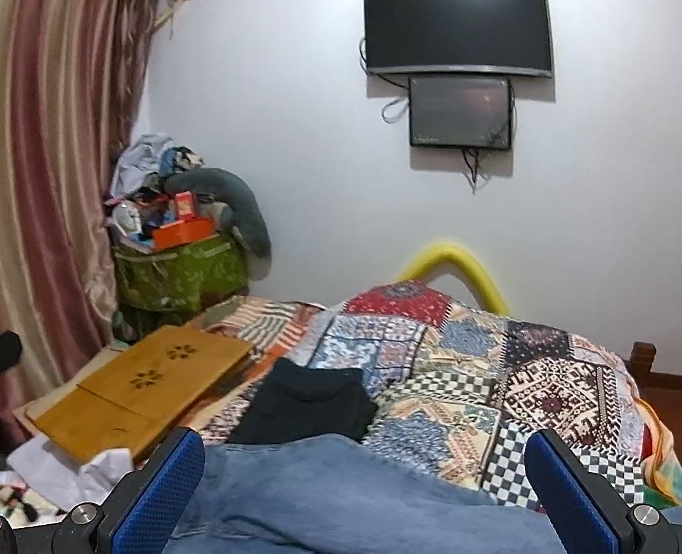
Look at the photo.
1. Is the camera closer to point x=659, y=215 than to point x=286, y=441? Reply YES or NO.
NO
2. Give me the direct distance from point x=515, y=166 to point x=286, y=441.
51.7 in
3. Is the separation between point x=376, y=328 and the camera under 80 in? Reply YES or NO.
YES
